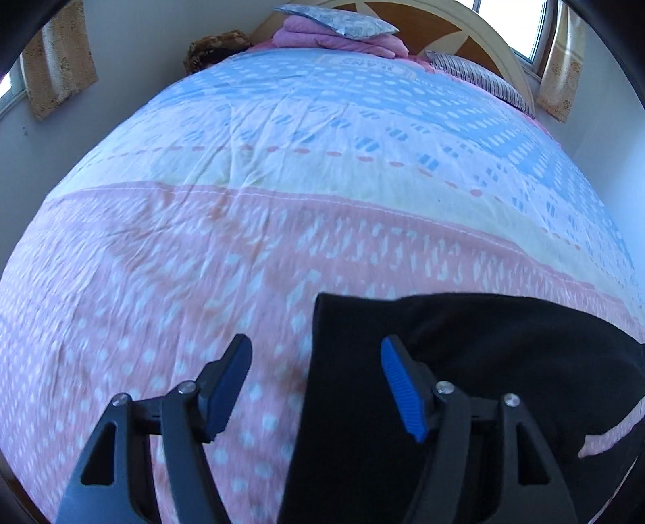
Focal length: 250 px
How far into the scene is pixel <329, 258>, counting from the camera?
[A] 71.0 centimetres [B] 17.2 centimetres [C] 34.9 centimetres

B

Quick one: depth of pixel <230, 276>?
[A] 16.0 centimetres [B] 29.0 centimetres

A

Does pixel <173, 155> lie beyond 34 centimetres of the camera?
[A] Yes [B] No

B

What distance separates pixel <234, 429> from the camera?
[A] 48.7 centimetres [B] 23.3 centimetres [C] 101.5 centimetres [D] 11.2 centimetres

D

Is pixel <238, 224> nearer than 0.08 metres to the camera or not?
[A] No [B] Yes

A

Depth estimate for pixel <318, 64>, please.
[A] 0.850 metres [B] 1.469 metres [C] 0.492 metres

C

